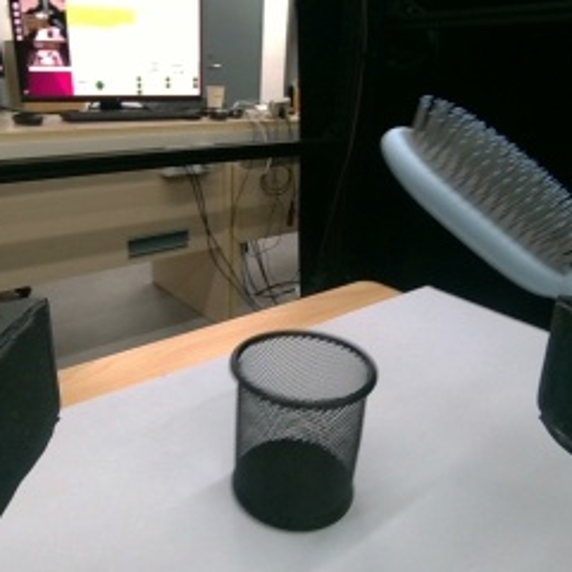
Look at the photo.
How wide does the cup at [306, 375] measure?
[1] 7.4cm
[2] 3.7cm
1
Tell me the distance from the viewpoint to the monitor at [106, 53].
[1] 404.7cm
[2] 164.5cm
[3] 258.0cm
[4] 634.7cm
2
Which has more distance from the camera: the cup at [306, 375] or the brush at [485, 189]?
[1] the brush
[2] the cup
2
